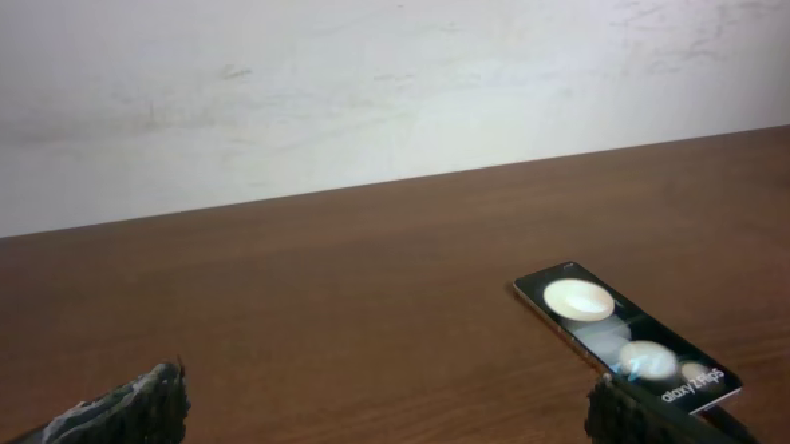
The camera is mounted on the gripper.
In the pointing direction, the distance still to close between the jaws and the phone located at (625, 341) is 7.4 inches.
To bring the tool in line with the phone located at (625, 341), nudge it right.
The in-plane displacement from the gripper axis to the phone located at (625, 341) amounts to 6.8 inches right and 5.4 inches down.
